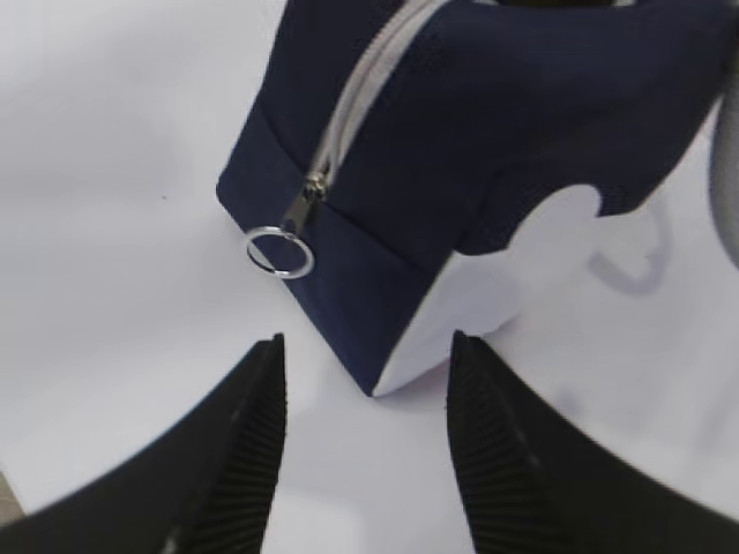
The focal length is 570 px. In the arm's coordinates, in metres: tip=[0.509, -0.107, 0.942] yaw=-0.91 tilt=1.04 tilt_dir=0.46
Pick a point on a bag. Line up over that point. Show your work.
Bag: pixel (486, 126)
Spot straight below the gripper: (243, 503)
Offset right in the image ≈ 0.028 m
Offset up in the image ≈ 0.066 m
Image right, in the arm's axes = (cos(yaw), sin(yaw)) = (cos(-0.91), sin(-0.91)) = (0.614, -0.790)
Image up, in the arm's axes = (-sin(yaw), cos(yaw)) = (0.790, 0.614)
Move = offset right · image right + offset up · image up = 0.028 · (0.614, -0.790) + 0.066 · (0.790, 0.614) = (0.069, 0.018) m
Goal = tip + move = (0.509, -0.107) + (0.069, 0.018) = (0.578, -0.089) m
Length of the move = √(0.069² + 0.018²) = 0.071 m
Lined up before moving (within 0.02 m)? 0.071 ≥ 0.02, so no
